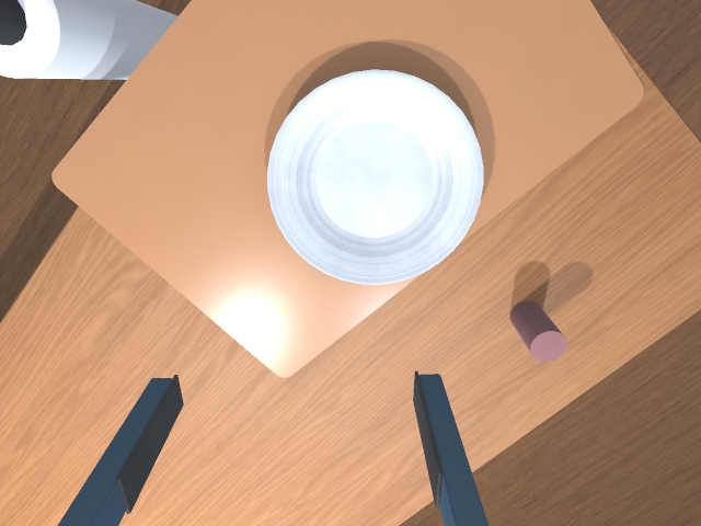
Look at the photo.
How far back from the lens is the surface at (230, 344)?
Roughly 0.477 metres.
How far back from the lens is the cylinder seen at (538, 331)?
Roughly 0.400 metres.
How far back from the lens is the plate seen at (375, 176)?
Roughly 0.398 metres.
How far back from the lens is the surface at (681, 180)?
Roughly 0.399 metres.
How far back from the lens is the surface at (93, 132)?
Roughly 0.391 metres.
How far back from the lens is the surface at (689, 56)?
Roughly 0.943 metres.
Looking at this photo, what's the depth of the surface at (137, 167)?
Roughly 0.403 metres.
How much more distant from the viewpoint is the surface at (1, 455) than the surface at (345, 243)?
Roughly 0.129 metres.
